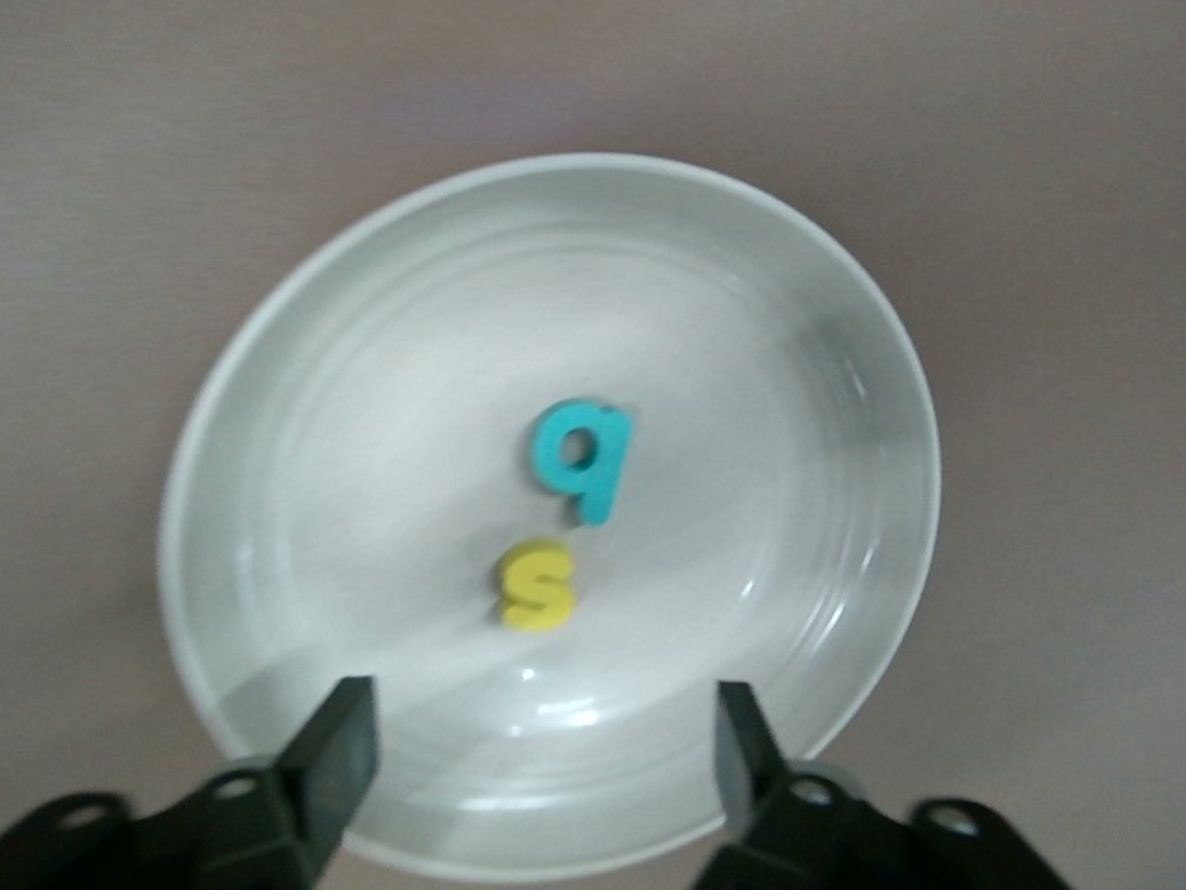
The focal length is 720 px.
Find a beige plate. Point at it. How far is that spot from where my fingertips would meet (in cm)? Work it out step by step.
Where the fingertips would meet: pixel (550, 709), depth: about 16.4 cm
Beige plate: pixel (334, 371), depth: about 17.0 cm
Ahead = object depth - fingertip depth = 17.0 - 16.4 = 0.6 cm
Right of the fingertips: about -5.2 cm
Down from the fingertips: about -7.8 cm
Straight-line distance = sqrt(ahead^2 + right^2 + down^2) = sqrt(0.6^2 + (-5.2)^2 + (-7.8)^2) = 9.4 cm
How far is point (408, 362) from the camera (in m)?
0.18
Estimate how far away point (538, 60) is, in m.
0.17
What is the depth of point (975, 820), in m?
0.10
